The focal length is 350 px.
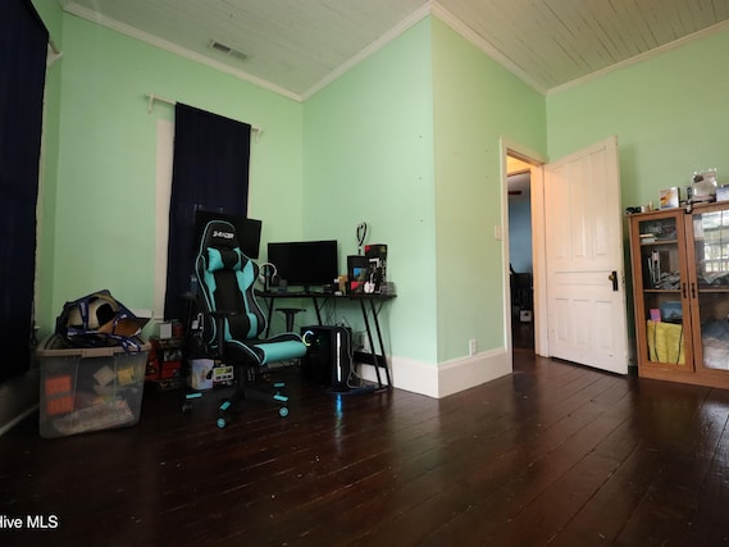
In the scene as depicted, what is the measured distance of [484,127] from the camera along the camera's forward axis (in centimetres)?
333

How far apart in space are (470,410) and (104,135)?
11.6 ft

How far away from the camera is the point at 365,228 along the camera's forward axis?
331 centimetres

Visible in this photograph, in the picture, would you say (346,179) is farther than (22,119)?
Yes

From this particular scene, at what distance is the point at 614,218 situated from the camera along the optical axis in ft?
11.2

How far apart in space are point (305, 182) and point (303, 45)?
1333mm

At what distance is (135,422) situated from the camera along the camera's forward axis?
2027 mm

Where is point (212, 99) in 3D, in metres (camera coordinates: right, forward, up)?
(-1.52, 3.43, 1.73)

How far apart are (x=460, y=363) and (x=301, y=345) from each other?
1337 mm

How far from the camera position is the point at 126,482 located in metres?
1.43

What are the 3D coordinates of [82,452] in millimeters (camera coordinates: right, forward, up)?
(-1395, 1686, -886)

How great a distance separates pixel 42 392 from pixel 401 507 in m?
1.94

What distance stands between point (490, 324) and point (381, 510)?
2.26m

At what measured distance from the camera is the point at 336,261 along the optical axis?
338 cm

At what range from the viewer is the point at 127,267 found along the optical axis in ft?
9.46

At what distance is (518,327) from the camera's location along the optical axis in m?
6.95

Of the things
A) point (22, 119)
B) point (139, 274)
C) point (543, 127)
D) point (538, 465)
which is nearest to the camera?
point (538, 465)

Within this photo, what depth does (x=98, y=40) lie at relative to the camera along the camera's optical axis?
2.82m

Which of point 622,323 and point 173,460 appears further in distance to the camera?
point 622,323

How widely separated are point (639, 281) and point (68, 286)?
484 centimetres

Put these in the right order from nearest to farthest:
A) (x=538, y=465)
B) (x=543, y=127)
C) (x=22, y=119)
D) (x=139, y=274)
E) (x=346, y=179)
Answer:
(x=538, y=465) → (x=22, y=119) → (x=139, y=274) → (x=346, y=179) → (x=543, y=127)

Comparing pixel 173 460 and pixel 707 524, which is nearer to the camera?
pixel 707 524

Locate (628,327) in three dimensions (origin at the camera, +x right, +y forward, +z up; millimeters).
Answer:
(2670, 3687, -546)
